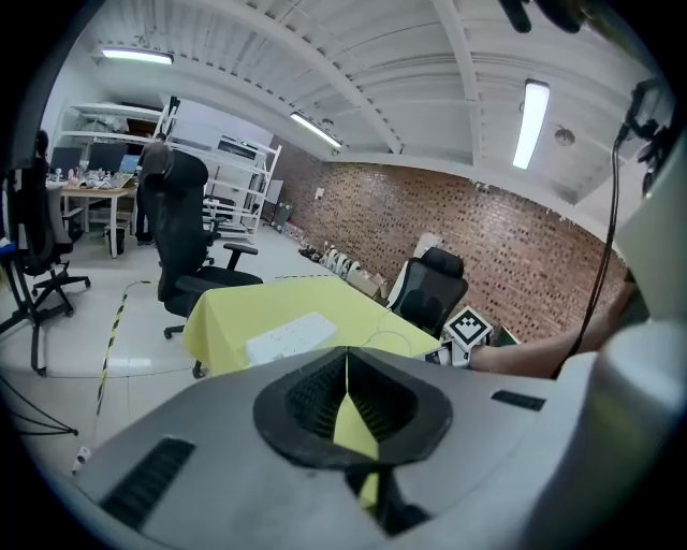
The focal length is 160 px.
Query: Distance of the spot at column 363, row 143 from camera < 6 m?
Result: yes
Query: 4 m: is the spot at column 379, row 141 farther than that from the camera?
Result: no
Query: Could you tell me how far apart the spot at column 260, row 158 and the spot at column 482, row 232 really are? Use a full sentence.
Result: Between the spot at column 260, row 158 and the spot at column 482, row 232, the distance is 5.62 m.
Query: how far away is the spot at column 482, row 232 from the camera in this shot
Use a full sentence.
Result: The distance between the lens and the spot at column 482, row 232 is 1.90 m.
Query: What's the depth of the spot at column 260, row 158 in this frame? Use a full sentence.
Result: The depth at the spot at column 260, row 158 is 3.91 m.
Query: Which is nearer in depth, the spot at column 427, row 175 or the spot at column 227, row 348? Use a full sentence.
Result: For the spot at column 427, row 175 versus the spot at column 227, row 348, closer to the camera is the spot at column 227, row 348.
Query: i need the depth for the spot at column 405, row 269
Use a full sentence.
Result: From the viewpoint of this photo, the spot at column 405, row 269 is 2.32 m away.
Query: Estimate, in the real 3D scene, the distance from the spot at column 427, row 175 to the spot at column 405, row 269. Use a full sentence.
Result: The segment joining the spot at column 427, row 175 and the spot at column 405, row 269 has a length of 1.69 m.
